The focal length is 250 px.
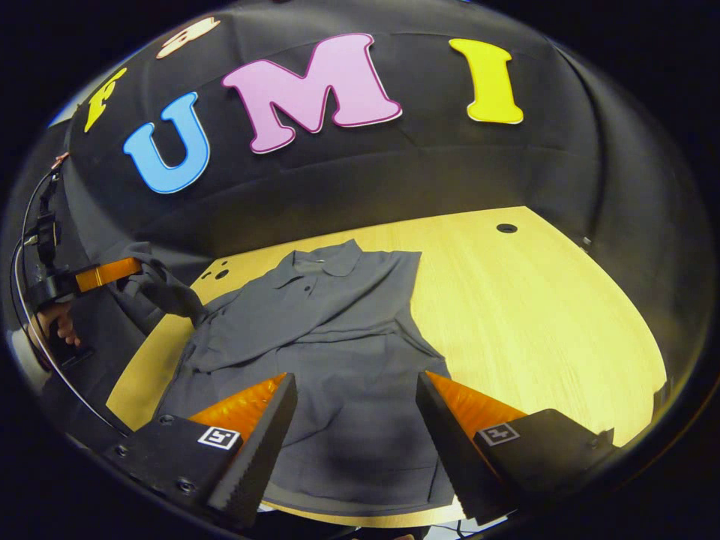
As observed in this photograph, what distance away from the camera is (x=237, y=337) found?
379 millimetres

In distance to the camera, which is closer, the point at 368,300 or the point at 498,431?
the point at 498,431

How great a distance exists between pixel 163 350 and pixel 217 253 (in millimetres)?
468

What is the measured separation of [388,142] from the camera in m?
0.49

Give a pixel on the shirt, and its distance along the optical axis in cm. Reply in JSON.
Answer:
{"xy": [337, 352], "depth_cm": 31.3}

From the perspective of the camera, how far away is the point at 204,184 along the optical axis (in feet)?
1.73

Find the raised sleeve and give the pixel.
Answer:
[160, 289]

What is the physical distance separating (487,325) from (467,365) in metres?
0.08

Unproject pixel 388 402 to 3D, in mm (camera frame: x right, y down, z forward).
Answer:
(33, 163, 225)

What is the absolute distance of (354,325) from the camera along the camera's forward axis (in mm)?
349

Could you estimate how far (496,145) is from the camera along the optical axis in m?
0.46

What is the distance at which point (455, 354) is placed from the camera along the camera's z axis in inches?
10.80

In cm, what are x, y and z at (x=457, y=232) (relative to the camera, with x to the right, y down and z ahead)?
(24.2, -10.5, 56.0)

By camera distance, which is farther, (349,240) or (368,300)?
(349,240)

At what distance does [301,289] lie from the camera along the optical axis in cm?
50.2

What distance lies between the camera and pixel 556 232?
45.4cm

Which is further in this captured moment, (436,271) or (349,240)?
(349,240)

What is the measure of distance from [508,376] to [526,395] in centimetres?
3.9

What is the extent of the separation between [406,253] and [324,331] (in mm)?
238
